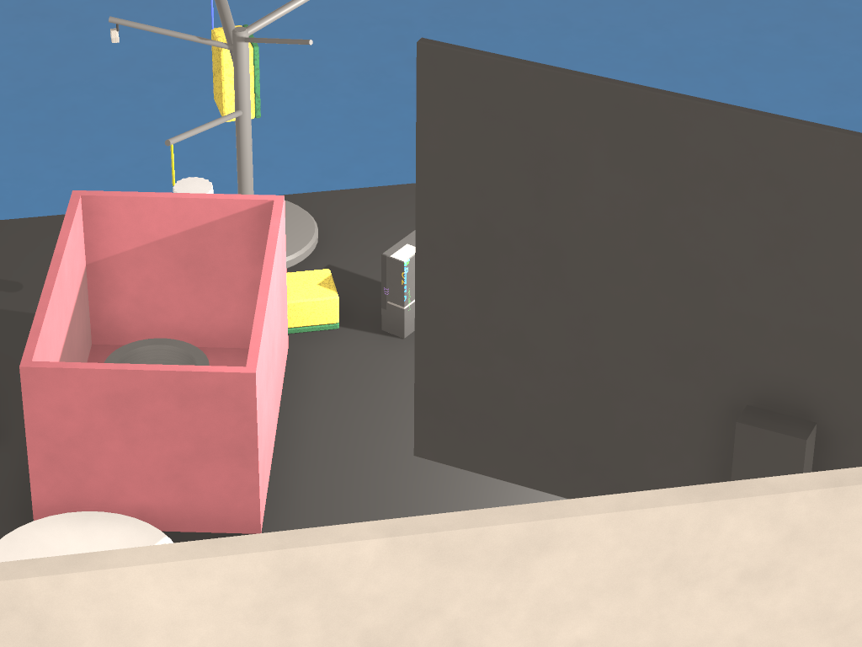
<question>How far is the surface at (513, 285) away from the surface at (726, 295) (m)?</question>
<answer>About 0.17m apart.</answer>
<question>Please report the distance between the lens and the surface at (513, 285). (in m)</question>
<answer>Close to 1.99m.</answer>
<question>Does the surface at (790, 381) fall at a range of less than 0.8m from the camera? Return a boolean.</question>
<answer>false</answer>
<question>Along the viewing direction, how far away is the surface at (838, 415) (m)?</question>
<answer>1.92m, roughly.</answer>
